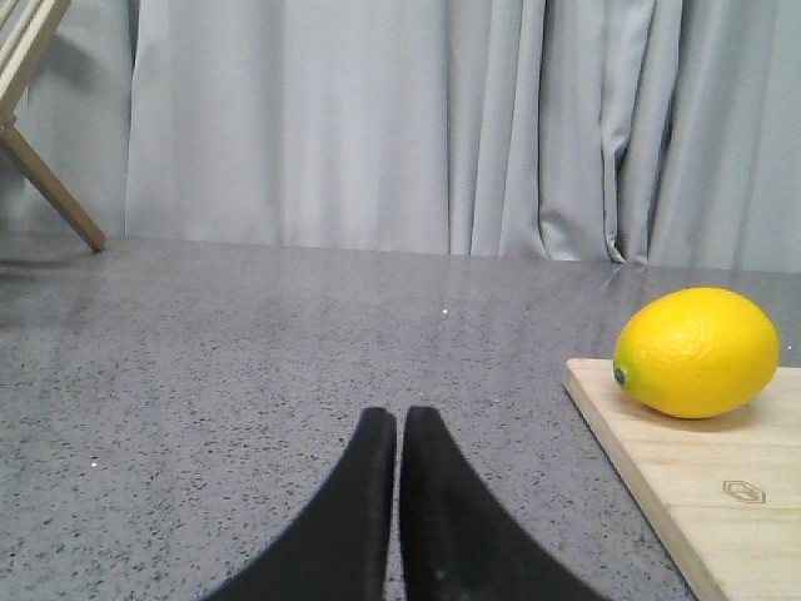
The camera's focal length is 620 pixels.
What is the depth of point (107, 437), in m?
0.32
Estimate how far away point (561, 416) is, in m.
0.36
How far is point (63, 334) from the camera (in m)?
0.44
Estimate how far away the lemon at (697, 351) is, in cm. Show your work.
Actual size ≈ 6.9 cm
Edge pixels: (697, 288), (697, 418)
Size in pixels = 418 - 288 = 130 px
Distance from the camera = focal length * actual size / size in pixels = 620 * 6.9 / 130 = 32.9 cm
